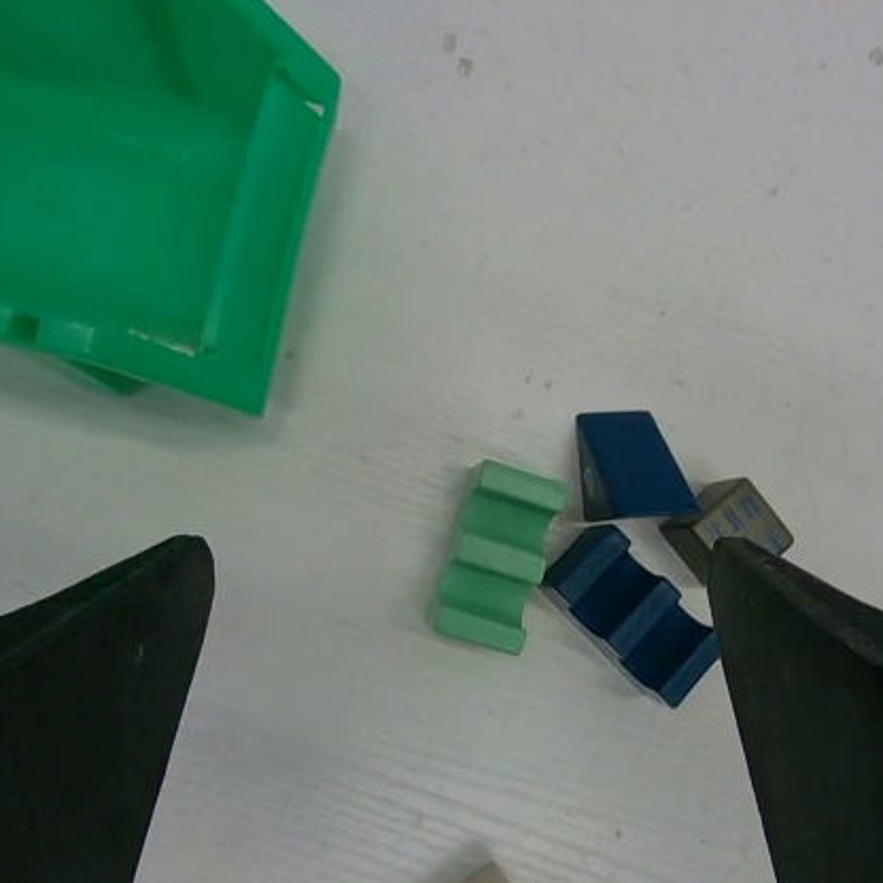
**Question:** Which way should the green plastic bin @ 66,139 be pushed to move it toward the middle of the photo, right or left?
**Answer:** right

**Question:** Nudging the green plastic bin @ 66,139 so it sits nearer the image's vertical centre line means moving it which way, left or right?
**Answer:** right

